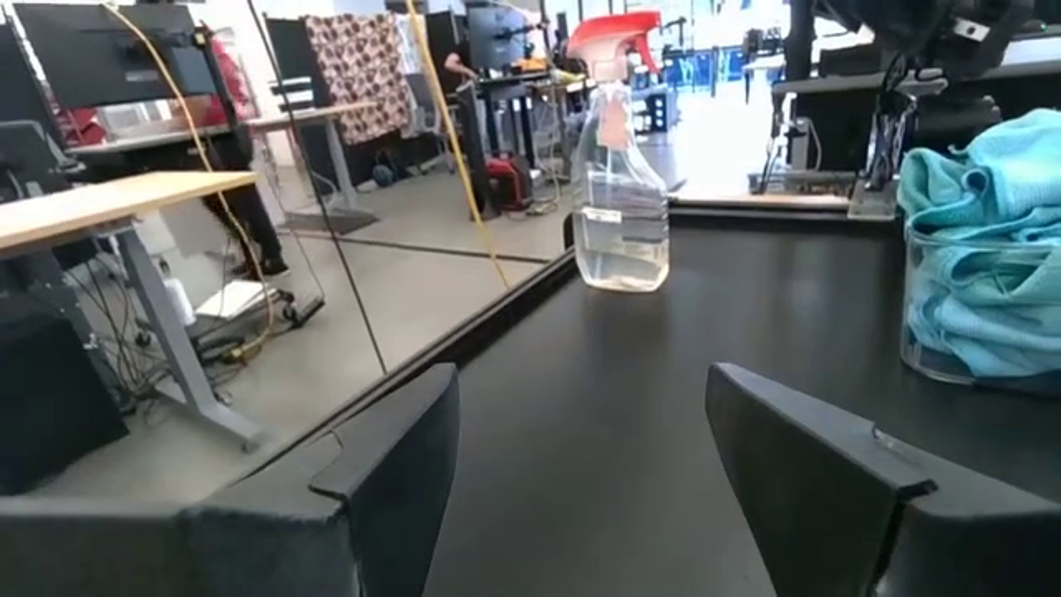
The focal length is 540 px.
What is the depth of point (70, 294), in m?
2.054
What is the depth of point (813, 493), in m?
0.073
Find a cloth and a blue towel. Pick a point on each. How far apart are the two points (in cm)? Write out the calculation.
Cloth: pixel (355, 40), depth ≈ 499.5 cm
Blue towel: pixel (978, 193), depth ≈ 37.3 cm
Offset across the image ≈ 311.0 cm
Depth offset = 499.5 - 37.3 = 462.2 cm
Distance = √(offset across the image² + depth offset²) = √(311.0² + 462.2²) = 557.1 cm
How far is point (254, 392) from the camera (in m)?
2.156
